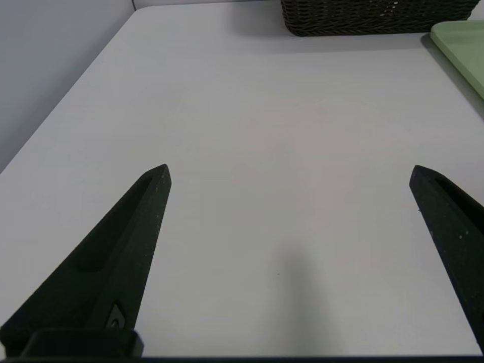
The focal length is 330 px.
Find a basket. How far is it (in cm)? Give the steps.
Location: (314, 16)
Edges: (284, 18), (467, 18)
Size in the image = 467 - 284 = 183 px
Real size ≈ 24.0 cm
Depth = focal length * real size / size in the image = 330 * 24.0 / 183 = 43.3 cm
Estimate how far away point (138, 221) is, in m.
0.089
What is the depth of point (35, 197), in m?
0.248
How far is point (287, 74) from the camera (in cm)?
36.6
